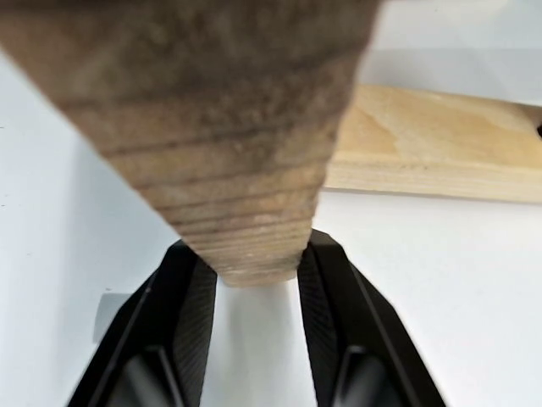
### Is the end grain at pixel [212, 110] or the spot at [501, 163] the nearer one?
The end grain at pixel [212, 110] is closer to the camera.

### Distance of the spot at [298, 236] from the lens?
The camera is 66mm from the spot at [298, 236].

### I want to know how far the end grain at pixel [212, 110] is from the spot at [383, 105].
101mm

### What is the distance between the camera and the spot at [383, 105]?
Close to 112mm.

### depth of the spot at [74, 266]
110mm.

